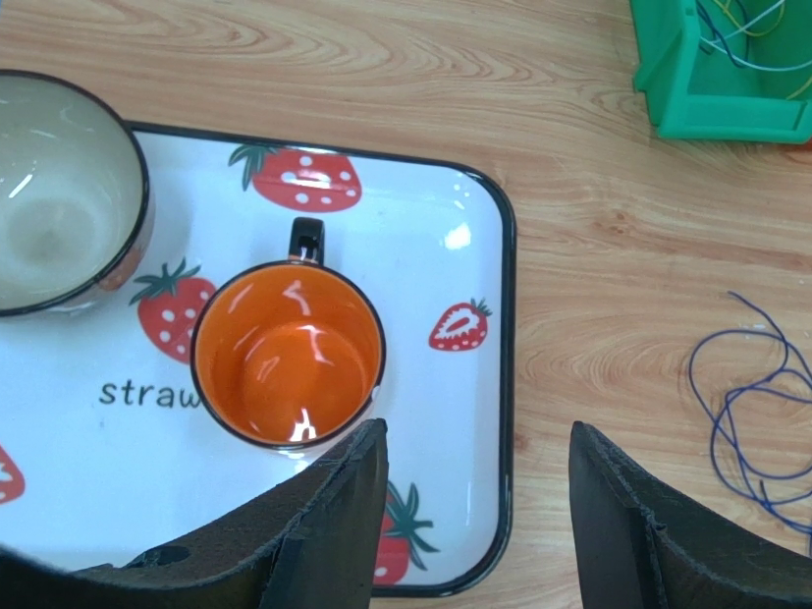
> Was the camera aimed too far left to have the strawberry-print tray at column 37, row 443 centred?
no
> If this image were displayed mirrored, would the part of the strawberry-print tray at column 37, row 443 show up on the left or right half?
right
